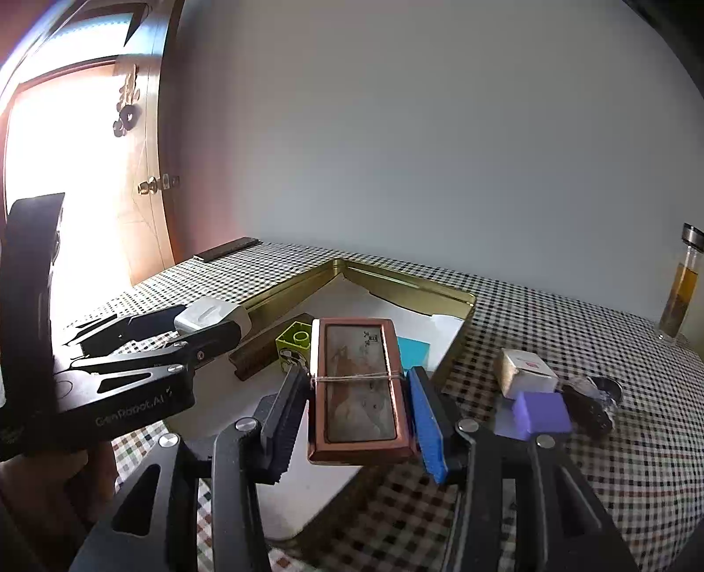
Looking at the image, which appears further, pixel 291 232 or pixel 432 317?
pixel 291 232

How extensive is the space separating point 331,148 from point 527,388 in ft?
1.738

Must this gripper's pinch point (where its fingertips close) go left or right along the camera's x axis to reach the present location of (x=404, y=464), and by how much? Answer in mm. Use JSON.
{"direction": "right", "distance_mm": 32}

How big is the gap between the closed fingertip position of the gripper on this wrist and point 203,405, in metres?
0.156

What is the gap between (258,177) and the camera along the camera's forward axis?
1.995 feet

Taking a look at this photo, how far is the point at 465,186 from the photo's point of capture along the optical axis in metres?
0.403

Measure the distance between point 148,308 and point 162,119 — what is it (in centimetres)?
71.7

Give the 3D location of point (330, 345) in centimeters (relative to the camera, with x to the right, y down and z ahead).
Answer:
(-1.2, 2.0, 12.4)

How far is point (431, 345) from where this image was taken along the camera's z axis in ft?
0.881

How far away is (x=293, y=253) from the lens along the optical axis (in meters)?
0.550

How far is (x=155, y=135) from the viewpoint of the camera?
1.876 feet

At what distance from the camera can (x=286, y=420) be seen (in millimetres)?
81

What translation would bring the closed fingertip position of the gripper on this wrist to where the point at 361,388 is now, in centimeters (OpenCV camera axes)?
(0.1, -0.1, -2.1)

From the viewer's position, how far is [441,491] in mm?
139

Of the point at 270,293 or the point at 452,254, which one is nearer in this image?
the point at 270,293

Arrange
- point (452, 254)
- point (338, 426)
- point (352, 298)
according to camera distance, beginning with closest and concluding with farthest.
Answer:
point (338, 426)
point (352, 298)
point (452, 254)

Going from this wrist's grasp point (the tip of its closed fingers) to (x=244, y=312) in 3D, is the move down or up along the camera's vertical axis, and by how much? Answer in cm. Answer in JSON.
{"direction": "up", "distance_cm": 3.0}

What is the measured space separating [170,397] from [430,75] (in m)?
0.538

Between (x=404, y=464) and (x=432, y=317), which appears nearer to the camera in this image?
(x=404, y=464)

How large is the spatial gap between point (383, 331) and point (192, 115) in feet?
3.232

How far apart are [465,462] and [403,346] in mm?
159

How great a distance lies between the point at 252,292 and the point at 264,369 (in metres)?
0.187

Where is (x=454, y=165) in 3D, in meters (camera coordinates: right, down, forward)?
(0.168, -0.233, 0.396)

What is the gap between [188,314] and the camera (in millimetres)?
163

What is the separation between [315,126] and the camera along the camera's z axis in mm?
480

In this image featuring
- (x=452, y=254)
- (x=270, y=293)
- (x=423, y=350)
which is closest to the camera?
(x=423, y=350)

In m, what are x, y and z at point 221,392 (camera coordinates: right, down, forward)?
(-0.118, 0.080, 0.208)
